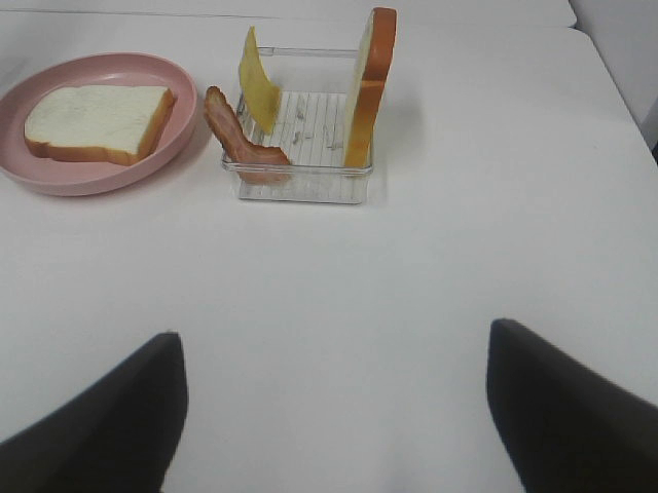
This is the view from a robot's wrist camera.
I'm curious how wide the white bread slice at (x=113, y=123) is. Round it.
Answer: 0.14m wide.
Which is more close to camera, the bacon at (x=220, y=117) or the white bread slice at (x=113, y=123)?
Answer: The bacon is nearer the lens.
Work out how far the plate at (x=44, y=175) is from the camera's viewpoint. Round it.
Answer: Roughly 0.49m.
